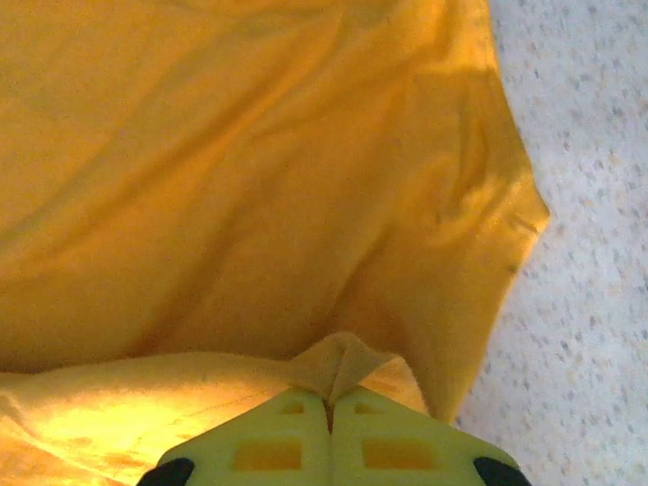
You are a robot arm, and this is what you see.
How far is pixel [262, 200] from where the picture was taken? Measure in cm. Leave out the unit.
22.7
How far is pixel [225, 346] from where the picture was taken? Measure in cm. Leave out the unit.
22.9
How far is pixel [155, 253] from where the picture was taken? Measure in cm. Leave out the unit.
23.6
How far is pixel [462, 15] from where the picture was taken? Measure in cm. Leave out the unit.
20.5
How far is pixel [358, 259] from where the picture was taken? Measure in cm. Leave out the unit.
21.4
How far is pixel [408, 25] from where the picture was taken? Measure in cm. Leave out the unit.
20.9
